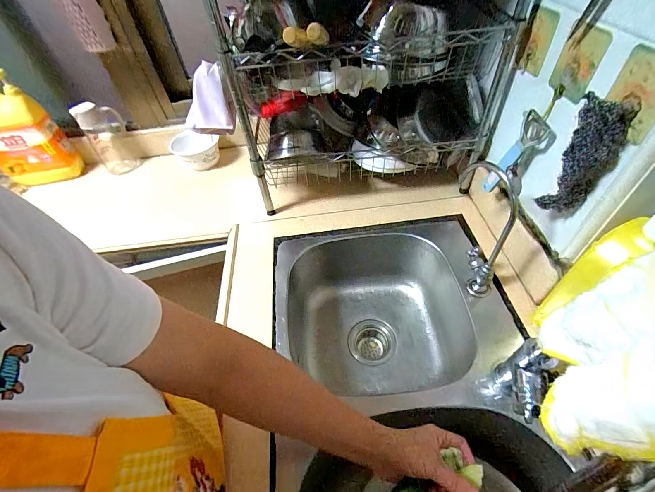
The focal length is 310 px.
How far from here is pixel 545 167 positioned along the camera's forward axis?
520 millimetres

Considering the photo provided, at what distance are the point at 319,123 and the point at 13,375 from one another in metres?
0.76

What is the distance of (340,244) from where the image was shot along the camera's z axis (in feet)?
2.31

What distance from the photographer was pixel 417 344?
0.72 meters

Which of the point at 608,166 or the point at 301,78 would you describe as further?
the point at 301,78

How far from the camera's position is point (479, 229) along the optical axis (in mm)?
706

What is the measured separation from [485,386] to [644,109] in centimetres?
40.2

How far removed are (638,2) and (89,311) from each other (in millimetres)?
584

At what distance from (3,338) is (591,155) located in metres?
0.55

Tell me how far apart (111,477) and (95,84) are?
1.02 meters

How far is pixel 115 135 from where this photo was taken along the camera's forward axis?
915 mm

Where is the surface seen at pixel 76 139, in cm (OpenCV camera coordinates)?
(-73.3, -31.0, 92.1)

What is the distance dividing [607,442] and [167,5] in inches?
40.74

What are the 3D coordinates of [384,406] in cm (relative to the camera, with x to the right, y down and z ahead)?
(8.6, 24.3, 47.8)

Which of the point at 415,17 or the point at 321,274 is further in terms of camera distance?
the point at 321,274

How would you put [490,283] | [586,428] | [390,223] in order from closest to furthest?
1. [586,428]
2. [490,283]
3. [390,223]

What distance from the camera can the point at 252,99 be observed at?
632 mm

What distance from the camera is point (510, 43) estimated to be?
1.659 feet

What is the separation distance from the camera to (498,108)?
1.925ft

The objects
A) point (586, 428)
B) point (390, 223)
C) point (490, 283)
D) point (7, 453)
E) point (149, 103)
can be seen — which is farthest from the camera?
point (149, 103)

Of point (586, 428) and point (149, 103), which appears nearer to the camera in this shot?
point (586, 428)

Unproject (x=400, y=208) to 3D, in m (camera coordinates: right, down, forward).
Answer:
(0.168, -0.085, 0.727)

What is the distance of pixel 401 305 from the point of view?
76.4 centimetres
